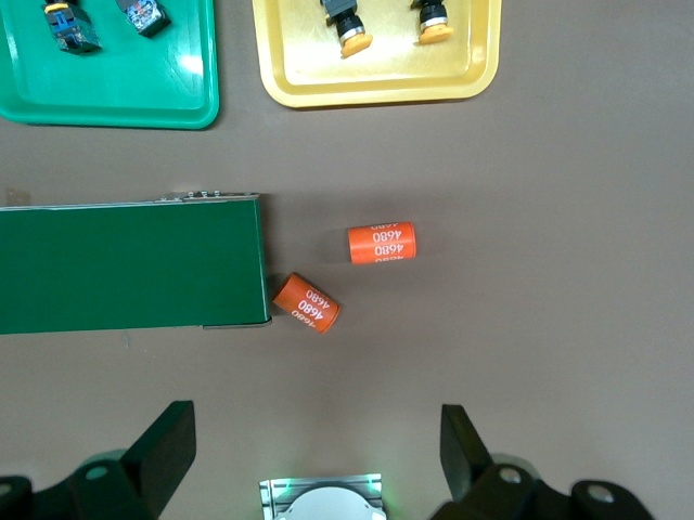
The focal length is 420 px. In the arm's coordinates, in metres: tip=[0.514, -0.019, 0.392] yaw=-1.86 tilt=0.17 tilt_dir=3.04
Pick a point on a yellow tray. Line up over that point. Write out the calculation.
Yellow tray: pixel (305, 70)
Going straight down, the gripper lands at: (328, 221)
Gap right in the picture ≈ -0.022 m
Gap up in the picture ≈ 0.179 m
Picture right, in the arm's axes = (cos(yaw), sin(yaw)) = (cos(-1.86), sin(-1.86)) = (-0.285, -0.958)
Picture up, in the arm's axes = (-sin(yaw), cos(yaw)) = (0.958, -0.285)
Move = gap right · picture right + gap up · picture up = -0.022 · (-0.285, -0.958) + 0.179 · (0.958, -0.285) = (0.178, -0.030) m
New position = tip + move = (0.514, -0.019) + (0.178, -0.030) = (0.692, -0.049) m
Length of the move = √(0.178² + (-0.030)²) = 0.181 m
Lined up to begin with (within 0.02 m)? 0.181 ≥ 0.02, so no
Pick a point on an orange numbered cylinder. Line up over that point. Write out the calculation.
Orange numbered cylinder: pixel (299, 298)
Going straight down, the gripper lands at: (328, 221)
Gap right in the picture ≈ -0.038 m
Gap up in the picture ≈ -0.093 m
Picture right, in the arm's axes = (cos(yaw), sin(yaw)) = (cos(-1.86), sin(-1.86)) = (-0.285, -0.958)
Picture up, in the arm's axes = (-sin(yaw), cos(yaw)) = (0.958, -0.285)
Move = gap right · picture right + gap up · picture up = -0.038 · (-0.285, -0.958) + (-0.093) · (0.958, -0.285) = (-0.078, 0.063) m
New position = tip + move = (0.514, -0.019) + (-0.078, 0.063) = (0.436, 0.044) m
Length of the move = √((-0.078)² + 0.063²) = 0.100 m
Lined up to begin with (within 0.02 m)? 0.100 ≥ 0.02, so no
